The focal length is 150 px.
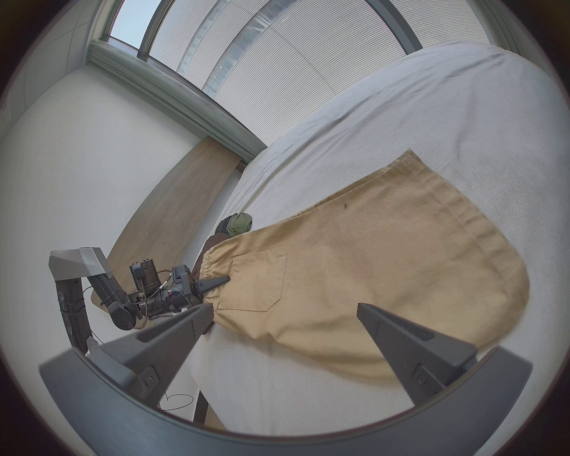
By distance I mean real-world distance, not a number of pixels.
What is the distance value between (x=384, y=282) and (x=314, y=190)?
10.07 inches

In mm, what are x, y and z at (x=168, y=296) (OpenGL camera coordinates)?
(-229, -134, -244)

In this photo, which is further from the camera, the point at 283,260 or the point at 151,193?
the point at 151,193

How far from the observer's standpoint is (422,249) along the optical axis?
0.130 m

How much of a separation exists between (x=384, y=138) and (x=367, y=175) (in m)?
0.126

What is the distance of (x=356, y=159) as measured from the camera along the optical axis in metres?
0.295

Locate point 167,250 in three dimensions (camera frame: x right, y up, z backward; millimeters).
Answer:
(-701, -130, -779)

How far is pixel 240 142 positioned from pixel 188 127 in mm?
538

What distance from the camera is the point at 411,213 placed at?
0.156 m

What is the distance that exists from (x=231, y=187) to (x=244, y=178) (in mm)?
253

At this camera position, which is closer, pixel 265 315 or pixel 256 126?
pixel 265 315

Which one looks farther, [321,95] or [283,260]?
[321,95]

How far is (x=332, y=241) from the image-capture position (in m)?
0.231

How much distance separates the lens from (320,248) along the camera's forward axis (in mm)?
238

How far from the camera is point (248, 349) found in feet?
0.762

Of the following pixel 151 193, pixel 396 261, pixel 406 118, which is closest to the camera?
pixel 396 261

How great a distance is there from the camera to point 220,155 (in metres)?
1.226

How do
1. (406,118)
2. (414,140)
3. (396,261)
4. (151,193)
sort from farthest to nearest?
(151,193) → (406,118) → (414,140) → (396,261)

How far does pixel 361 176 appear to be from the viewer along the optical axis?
26.1cm

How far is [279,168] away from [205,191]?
0.729 m

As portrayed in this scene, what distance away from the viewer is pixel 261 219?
479 millimetres

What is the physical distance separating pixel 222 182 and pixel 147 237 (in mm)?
693

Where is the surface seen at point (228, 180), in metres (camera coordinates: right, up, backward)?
(-0.501, 0.421, -1.280)
